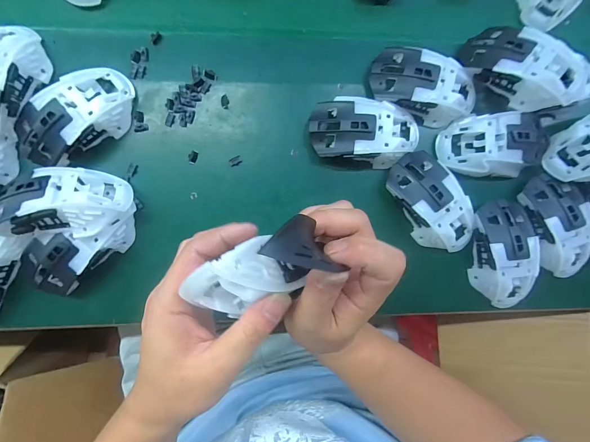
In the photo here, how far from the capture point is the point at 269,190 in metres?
0.338

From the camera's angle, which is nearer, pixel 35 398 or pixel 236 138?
pixel 236 138

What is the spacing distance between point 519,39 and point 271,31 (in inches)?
9.86

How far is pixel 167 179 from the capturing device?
0.329 metres

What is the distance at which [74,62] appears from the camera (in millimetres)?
316

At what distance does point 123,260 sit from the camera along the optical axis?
0.327 metres

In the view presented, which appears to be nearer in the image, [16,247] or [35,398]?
[16,247]

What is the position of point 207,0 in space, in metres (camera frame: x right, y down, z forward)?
(-0.094, -0.237, 0.343)

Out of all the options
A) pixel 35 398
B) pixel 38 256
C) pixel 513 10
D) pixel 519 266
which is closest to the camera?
pixel 38 256

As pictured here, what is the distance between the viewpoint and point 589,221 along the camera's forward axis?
0.331 metres

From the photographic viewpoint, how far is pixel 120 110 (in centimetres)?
31.1

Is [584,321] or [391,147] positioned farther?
[584,321]

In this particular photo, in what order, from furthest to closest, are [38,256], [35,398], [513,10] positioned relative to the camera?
[35,398] > [513,10] > [38,256]

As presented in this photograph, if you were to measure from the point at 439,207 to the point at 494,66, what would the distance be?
5.93 inches

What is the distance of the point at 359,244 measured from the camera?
181mm

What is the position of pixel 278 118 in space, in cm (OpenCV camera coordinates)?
(-1.7, -10.9, 34.0)

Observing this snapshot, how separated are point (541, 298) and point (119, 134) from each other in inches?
23.11

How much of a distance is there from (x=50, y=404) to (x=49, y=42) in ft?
1.488

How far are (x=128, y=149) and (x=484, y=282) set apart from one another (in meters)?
0.399

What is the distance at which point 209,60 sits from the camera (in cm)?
33.1

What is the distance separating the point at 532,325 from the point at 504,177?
0.797 feet

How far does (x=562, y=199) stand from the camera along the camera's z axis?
336 millimetres

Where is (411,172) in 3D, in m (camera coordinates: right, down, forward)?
(0.120, -0.050, 0.329)
